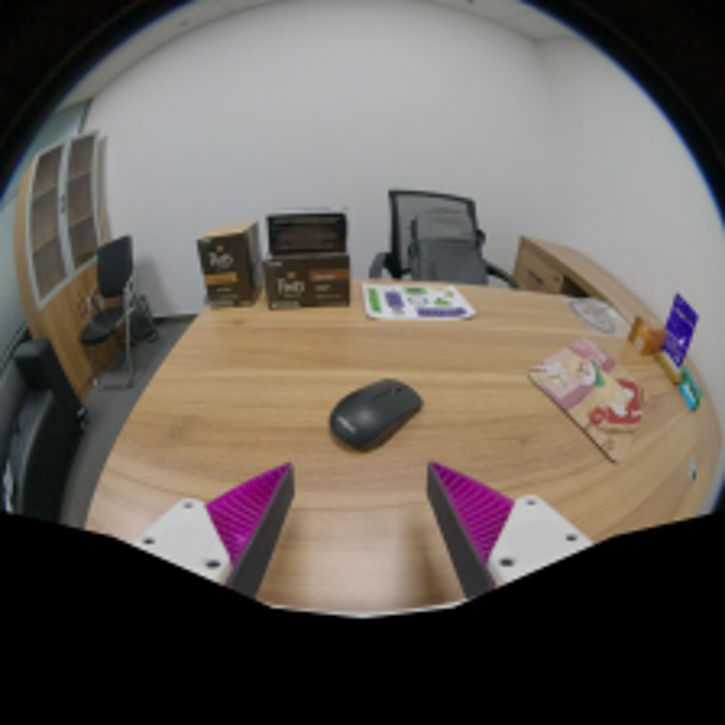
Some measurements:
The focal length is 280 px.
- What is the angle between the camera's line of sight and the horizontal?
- ~40 deg
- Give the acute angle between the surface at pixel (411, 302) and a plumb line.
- ~88 deg
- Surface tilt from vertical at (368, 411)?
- ~77 deg
